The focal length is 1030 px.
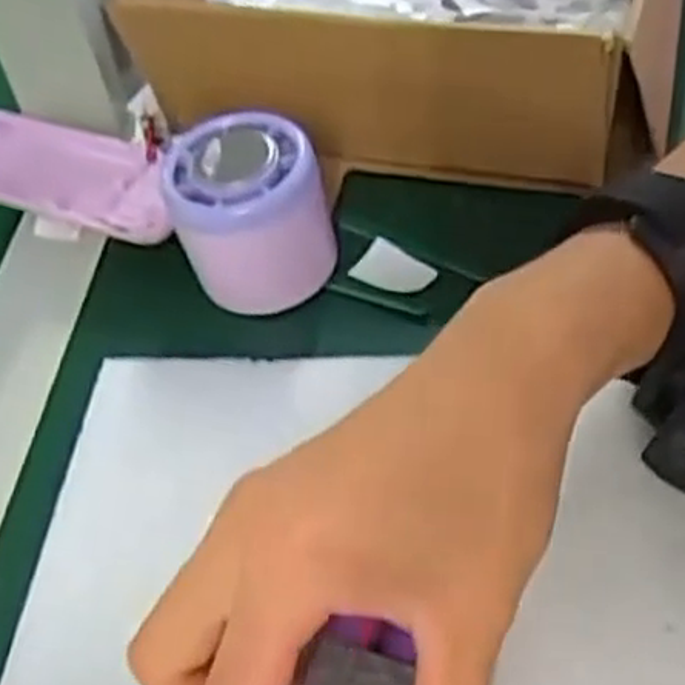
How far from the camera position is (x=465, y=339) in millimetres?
274

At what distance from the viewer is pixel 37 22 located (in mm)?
427

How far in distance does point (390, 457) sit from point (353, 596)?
34 mm

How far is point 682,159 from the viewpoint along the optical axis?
329mm

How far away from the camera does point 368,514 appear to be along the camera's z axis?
9.60 inches

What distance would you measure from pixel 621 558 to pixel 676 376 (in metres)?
0.057

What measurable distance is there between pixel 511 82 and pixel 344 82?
2.66 inches

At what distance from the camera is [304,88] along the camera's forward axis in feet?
1.385

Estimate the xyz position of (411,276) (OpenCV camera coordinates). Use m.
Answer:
(0.027, -0.026, 0.403)

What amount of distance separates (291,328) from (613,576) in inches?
5.99

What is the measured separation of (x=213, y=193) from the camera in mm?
368

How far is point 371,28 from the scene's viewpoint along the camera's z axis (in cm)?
39.1

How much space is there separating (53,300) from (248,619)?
0.212 m

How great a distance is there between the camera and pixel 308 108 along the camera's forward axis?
431mm

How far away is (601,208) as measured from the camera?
0.963 feet

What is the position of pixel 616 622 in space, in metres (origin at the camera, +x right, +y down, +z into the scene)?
(0.079, 0.081, 0.290)

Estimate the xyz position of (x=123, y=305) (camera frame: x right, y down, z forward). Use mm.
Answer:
(-81, -13, 397)

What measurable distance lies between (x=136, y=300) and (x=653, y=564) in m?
0.213
